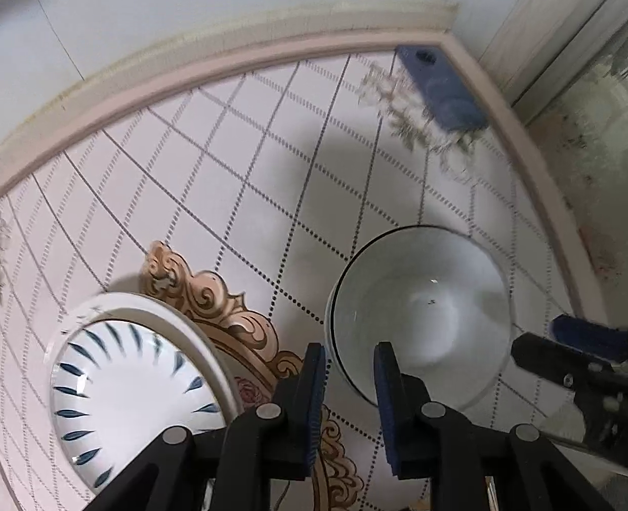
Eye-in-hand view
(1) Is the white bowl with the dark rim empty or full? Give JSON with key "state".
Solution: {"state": "empty"}
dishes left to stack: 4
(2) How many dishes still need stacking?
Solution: There are 4 dishes left to stack.
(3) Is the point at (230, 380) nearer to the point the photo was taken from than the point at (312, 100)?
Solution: yes
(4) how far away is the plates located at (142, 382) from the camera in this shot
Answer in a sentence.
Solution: Along the camera's viewing axis, the plates located at (142, 382) are 22.0 cm out.
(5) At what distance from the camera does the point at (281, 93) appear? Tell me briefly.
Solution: The depth at the point at (281, 93) is 32.6 cm.
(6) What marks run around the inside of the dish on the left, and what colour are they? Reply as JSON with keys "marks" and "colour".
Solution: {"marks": "leaf-like strokes", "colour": "blue"}
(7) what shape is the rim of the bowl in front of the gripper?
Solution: round
